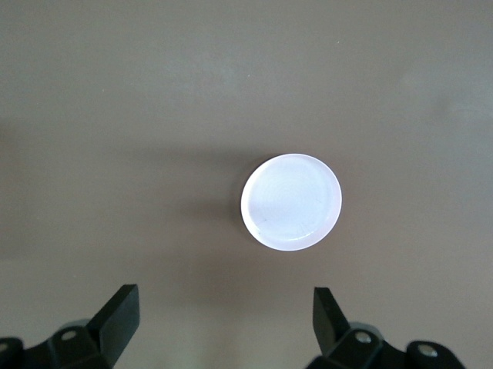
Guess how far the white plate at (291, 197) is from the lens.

Looks like 552 mm.

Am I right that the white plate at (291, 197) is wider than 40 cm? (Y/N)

N

